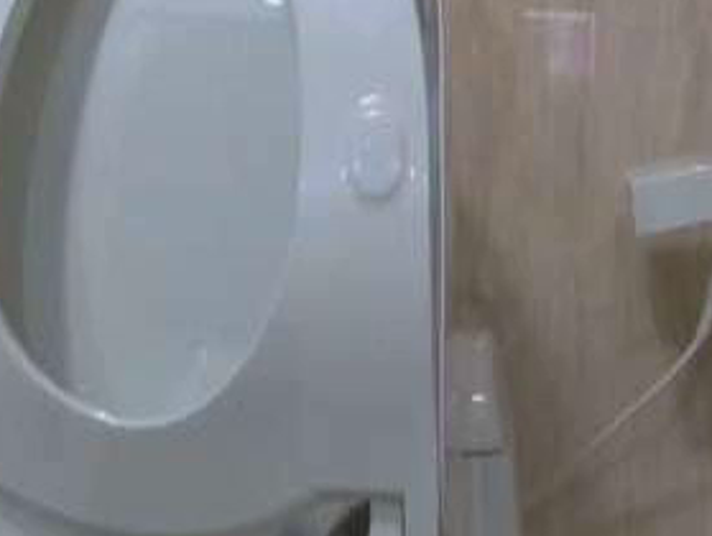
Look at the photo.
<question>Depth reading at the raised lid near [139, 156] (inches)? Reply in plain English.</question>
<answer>Close to 24.3 in.</answer>
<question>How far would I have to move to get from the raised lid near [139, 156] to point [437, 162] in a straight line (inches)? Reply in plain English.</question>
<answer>Around 9.0 in, point to point.</answer>
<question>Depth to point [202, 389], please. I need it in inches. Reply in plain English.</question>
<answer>Close to 23.8 in.</answer>
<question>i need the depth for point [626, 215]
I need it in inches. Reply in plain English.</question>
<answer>That's 32.5 in.</answer>
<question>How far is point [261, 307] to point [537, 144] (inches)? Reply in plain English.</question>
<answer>approx 14.3 in</answer>
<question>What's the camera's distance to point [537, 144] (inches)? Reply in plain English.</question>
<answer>Somewhere near 33.1 in.</answer>
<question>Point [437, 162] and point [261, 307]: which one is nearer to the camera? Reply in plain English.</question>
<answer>Point [437, 162], it seems.</answer>
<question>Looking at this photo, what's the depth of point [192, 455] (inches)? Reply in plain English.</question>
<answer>21.3 in.</answer>
